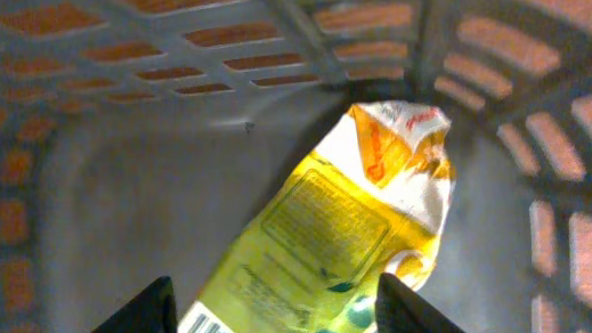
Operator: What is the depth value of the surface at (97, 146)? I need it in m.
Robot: Maybe 0.230 meters.
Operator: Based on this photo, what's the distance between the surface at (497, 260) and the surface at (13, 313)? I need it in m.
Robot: I get 0.265 meters.
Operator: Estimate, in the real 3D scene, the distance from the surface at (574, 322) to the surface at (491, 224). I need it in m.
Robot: Around 0.052 meters, point to point.
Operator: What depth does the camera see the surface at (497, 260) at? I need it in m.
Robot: It's 0.173 meters away.
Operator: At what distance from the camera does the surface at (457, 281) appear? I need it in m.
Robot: Around 0.179 meters.
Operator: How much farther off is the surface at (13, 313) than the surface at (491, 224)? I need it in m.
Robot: Estimated 0.035 meters.
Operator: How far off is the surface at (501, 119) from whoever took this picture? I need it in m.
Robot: 0.169 meters, roughly.
